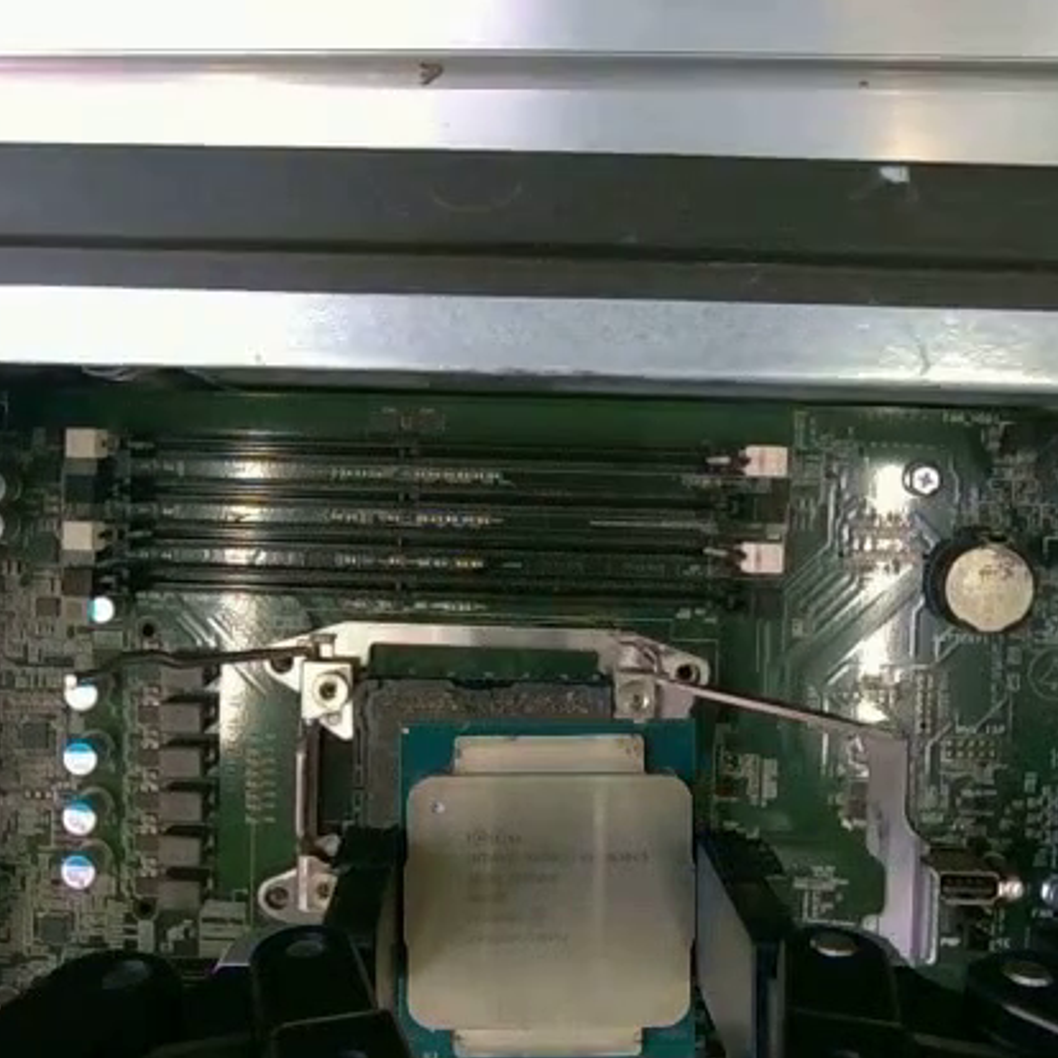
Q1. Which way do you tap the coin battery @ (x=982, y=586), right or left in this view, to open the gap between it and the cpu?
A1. Right.

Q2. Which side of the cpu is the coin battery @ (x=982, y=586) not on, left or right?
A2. Left.

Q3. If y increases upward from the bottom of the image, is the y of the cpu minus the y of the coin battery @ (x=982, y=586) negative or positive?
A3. Negative.

